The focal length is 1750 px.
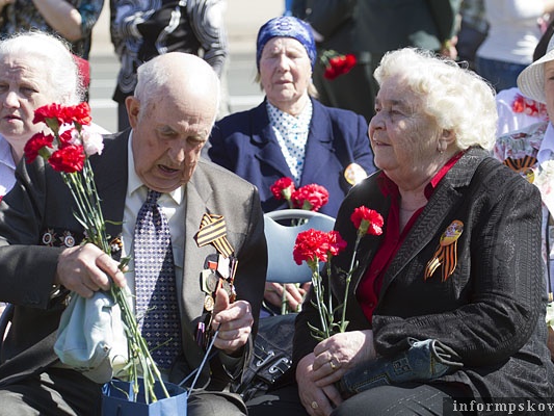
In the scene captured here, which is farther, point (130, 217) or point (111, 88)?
point (111, 88)

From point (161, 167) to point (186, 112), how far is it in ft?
0.88

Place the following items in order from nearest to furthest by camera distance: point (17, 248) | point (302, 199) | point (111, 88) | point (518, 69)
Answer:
point (17, 248), point (302, 199), point (518, 69), point (111, 88)

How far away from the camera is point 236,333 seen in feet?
19.8

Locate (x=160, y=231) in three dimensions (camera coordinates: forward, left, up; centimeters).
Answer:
(619, 41, -8)

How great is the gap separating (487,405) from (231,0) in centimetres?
3281

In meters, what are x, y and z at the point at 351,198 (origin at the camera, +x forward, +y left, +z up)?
(6.80, -0.29, 0.04)

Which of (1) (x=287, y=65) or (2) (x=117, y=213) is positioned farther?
(1) (x=287, y=65)

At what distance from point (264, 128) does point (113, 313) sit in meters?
3.75

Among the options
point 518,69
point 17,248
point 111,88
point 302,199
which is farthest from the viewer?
point 111,88

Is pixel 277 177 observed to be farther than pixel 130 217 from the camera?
Yes

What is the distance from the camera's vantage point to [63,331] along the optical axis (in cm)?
546

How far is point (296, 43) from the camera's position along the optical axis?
9.62 m

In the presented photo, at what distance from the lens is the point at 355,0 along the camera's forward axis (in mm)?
11642

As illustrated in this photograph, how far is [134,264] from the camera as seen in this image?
609 cm

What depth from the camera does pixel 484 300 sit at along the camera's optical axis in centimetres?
584

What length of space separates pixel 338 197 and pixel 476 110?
2438 mm

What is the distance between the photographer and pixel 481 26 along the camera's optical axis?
11.9m

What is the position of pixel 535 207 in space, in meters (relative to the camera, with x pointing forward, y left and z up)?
(6.07, -0.90, 0.00)

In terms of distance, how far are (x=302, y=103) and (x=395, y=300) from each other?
3.49 meters

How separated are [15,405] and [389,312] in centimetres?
137

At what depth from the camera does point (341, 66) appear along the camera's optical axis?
36.1 ft

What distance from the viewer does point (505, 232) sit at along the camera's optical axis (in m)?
5.90
